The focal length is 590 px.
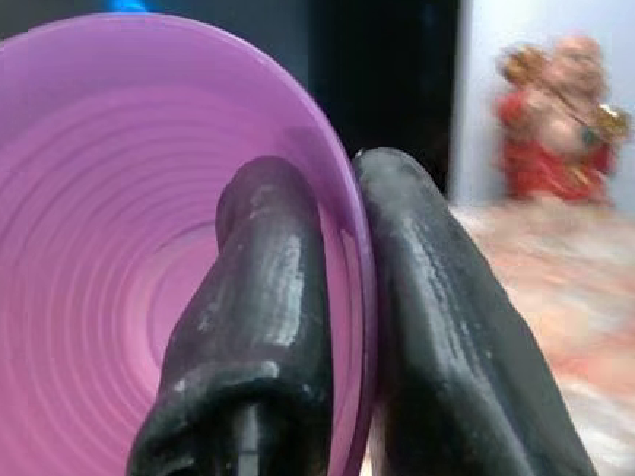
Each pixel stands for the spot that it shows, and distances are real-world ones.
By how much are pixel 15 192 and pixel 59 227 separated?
0.040 ft

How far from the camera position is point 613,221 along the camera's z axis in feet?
2.87

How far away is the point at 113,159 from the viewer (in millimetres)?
128

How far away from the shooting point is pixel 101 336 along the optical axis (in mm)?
134

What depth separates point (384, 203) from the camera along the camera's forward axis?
0.07 metres

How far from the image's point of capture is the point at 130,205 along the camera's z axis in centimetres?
13.4

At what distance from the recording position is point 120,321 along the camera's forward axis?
0.449ft

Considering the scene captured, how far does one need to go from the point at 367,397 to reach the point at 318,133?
0.04 m

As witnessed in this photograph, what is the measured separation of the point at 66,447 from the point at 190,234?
0.172 feet

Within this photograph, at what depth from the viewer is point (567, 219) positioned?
0.87 metres

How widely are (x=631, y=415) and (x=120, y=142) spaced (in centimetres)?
39.7

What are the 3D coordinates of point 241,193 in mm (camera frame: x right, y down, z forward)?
(-10, -6, 78)

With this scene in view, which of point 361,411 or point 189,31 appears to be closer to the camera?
point 361,411

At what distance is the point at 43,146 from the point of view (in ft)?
0.39

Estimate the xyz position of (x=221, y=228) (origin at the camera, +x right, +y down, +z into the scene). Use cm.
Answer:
(-1.4, -0.1, 8.3)

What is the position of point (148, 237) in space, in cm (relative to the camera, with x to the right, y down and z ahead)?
(-4.0, 0.0, 13.8)

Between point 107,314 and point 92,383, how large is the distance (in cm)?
1.6

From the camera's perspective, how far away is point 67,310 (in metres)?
0.13

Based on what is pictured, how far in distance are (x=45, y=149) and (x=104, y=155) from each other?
0.038 feet
